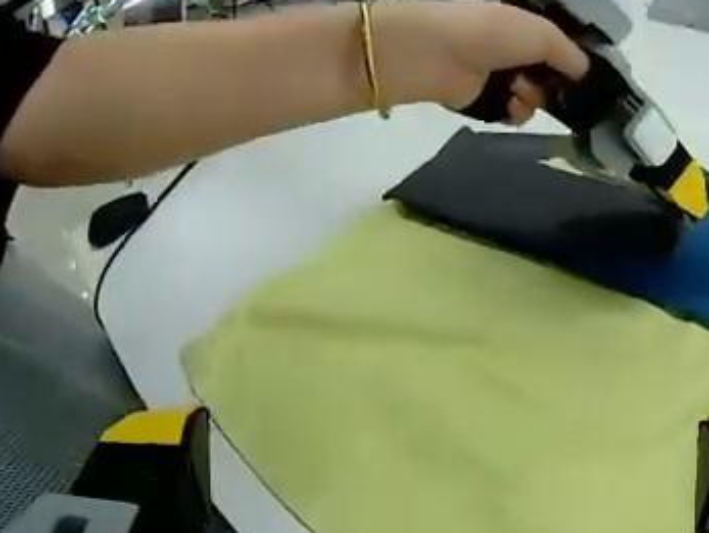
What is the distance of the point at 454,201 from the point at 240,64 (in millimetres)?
247

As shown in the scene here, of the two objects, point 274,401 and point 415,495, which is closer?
point 415,495

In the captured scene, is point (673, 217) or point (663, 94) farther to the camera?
point (663, 94)

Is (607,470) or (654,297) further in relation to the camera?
(654,297)

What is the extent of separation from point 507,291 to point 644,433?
0.14 metres

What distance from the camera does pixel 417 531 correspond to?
19.4 centimetres

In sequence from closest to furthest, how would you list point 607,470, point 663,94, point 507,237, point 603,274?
point 607,470 < point 603,274 < point 507,237 < point 663,94

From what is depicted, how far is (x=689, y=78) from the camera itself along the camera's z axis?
18.64 inches

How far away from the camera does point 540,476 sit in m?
0.20

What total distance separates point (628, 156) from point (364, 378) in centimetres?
20.6

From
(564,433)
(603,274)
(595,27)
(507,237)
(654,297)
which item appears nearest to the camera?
(595,27)

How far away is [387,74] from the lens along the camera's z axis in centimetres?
17.6

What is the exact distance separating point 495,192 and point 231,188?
1.014 ft

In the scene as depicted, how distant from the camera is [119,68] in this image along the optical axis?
0.16m

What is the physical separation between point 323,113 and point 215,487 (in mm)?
230

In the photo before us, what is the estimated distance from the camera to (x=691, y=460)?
16.6 centimetres

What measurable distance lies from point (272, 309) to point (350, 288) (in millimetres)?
64

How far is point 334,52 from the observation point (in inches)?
6.77

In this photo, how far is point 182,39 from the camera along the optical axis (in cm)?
16.6

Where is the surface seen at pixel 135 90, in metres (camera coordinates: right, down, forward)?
(-0.103, -0.074, 0.165)

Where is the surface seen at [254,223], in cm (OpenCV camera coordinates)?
(-10.4, -4.2, 43.5)

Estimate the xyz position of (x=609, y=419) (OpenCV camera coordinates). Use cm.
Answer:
(13.9, 9.2, 20.3)

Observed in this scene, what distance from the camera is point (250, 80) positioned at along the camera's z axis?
0.569 ft
